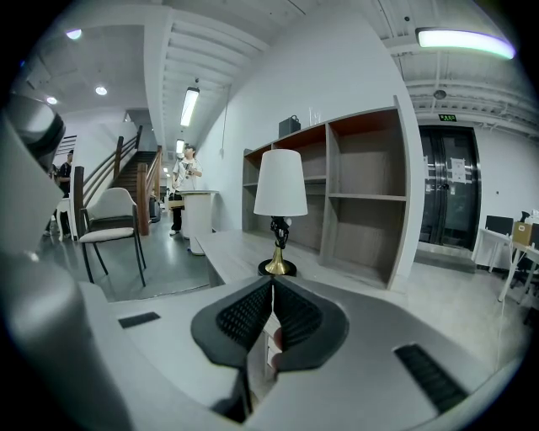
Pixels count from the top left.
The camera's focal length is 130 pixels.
grip width for the shade @ [281, 184]	11.5 centimetres.
